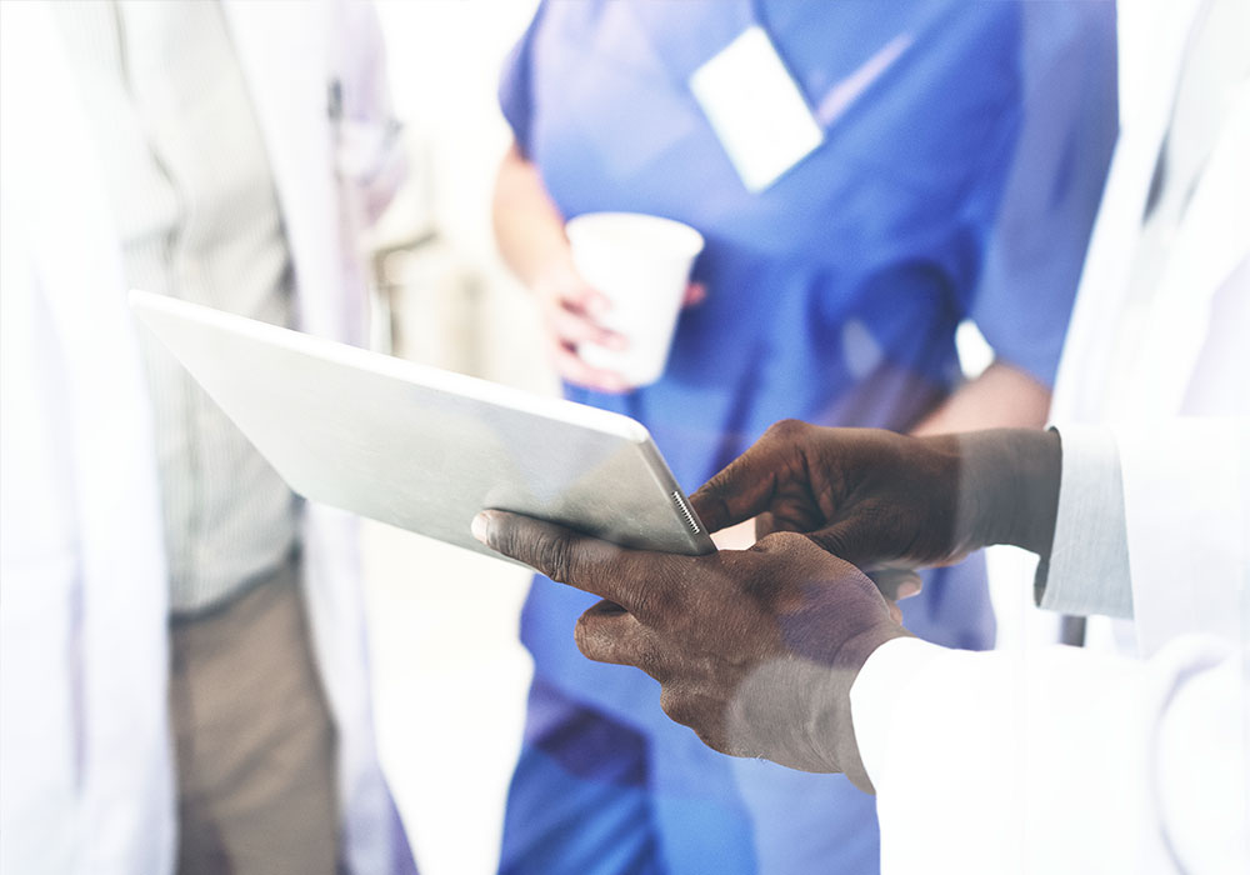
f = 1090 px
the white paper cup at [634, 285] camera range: 589 millimeters
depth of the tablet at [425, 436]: 507 millimeters
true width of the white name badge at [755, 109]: 49 millimeters
